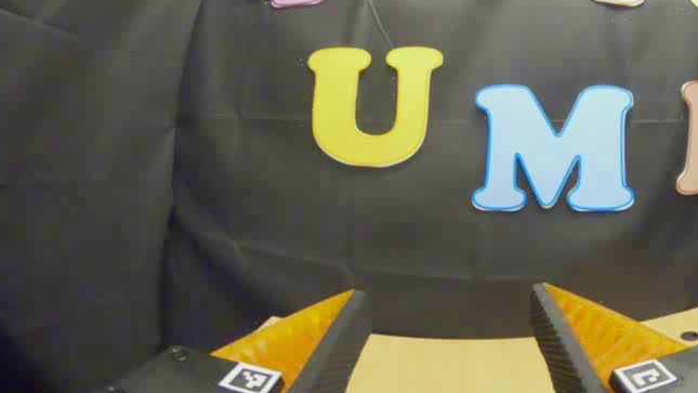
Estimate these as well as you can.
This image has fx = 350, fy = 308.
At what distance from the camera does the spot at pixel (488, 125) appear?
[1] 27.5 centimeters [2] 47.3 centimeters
[2] 47.3 centimeters
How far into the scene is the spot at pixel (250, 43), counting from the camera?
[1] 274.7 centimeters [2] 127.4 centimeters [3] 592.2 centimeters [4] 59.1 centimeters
[4] 59.1 centimeters
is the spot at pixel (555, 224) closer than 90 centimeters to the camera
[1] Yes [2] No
[1] Yes
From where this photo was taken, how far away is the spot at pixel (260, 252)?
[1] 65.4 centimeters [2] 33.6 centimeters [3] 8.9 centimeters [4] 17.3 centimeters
[1] 65.4 centimeters
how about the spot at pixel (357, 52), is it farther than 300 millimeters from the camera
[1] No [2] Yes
[2] Yes
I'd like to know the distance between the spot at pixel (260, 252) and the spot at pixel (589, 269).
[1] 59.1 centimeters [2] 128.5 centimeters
[1] 59.1 centimeters
